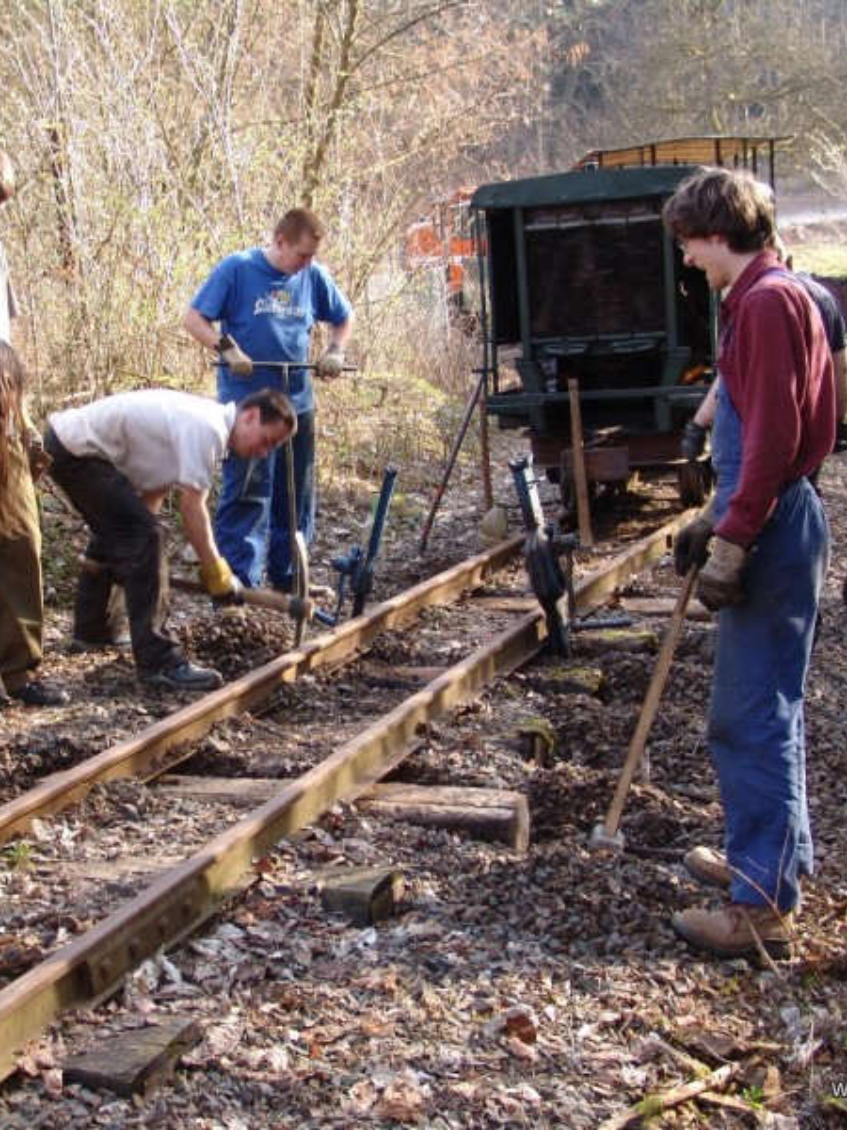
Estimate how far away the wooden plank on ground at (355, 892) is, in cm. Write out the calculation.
Opposite edges: (319, 896), (402, 896)
Real size: about 25.7 cm
Size in the image = 402 - 319 = 83 px
Focal length: about 1530 px
Distance = focal length * real size / size in the image = 1530 * 25.7 / 83 = 473.7 cm
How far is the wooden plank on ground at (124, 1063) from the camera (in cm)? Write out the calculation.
Opposite edges: (66, 1081), (201, 1025)
Real size: about 35.2 cm
Size in the image = sqrt((201 - 66)^2 + (1081 - 1025)^2) = 146 px
Distance = focal length * real size / size in the image = 1530 * 35.2 / 146 = 368.9 cm
